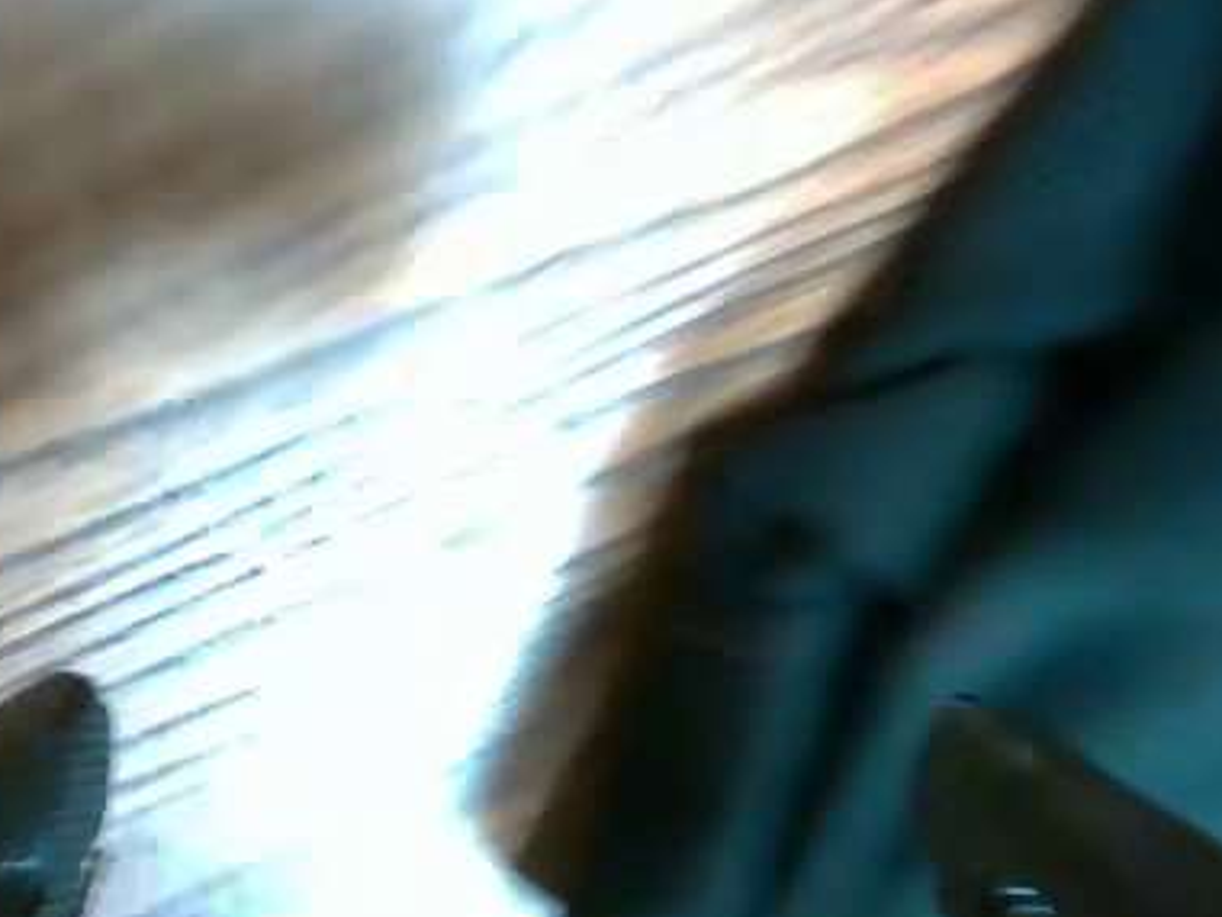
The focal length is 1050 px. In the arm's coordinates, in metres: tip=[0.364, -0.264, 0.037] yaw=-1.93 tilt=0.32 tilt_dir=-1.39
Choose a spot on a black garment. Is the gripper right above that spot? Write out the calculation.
Black garment: at (1143, 503)
Spot straight below the gripper: (420, 522)
Error right in the picture ~ 0.097 m
Error up in the picture ~ 0.000 m
Picture right, in the arm's axes = (cos(yaw), sin(yaw)) = (cos(-1.93), sin(-1.93)) = (-0.352, -0.936)
Picture up, in the arm's axes = (-sin(yaw), cos(yaw)) = (0.936, -0.352)
Move = error right * picture right + error up * picture up = 0.097 * (-0.352, -0.936) + 0.000 * (0.936, -0.352) = (-0.034, -0.091) m
Goal = tip + move = (0.364, -0.264) + (-0.034, -0.091) = (0.330, -0.355) m
Distance to move = sqrt((-0.034)**2 + (-0.091)**2) = 0.097 m
Lined up (within 0.02 m)? 0.097 >= 0.02, so no
